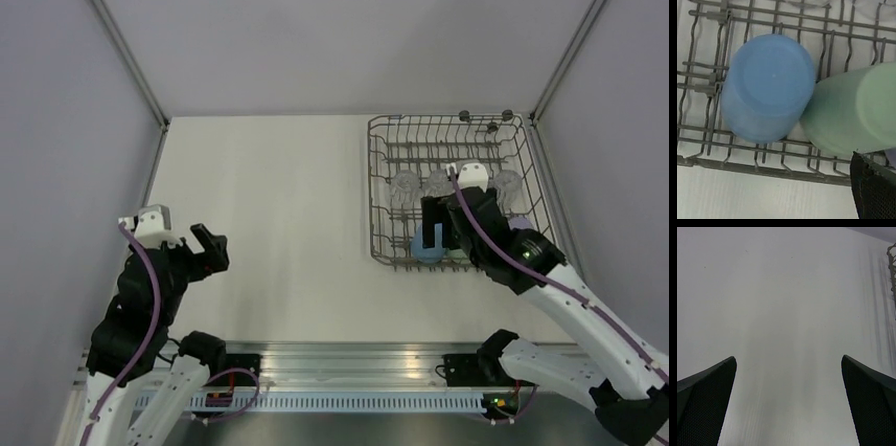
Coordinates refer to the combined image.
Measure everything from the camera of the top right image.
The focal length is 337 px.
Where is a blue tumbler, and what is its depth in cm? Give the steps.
Position in the image: (768, 86)
Endpoints: (729, 69), (805, 108)
Size in the image = √((805 - 729)² + (108 - 69)²) = 85 px
Real size ≈ 5.9 cm
Depth = focal length × real size / size in the image = 337 × 5.9 / 85 = 23.4 cm
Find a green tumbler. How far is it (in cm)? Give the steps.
Position in the image: (874, 109)
Endpoints: (859, 69), (876, 151)
Size in the image = √((876 - 859)² + (151 - 69)²) = 84 px
Real size ≈ 6.3 cm
Depth = focal length × real size / size in the image = 337 × 6.3 / 84 = 25.3 cm
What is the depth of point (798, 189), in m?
0.367
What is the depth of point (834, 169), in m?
0.365
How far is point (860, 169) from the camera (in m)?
0.135
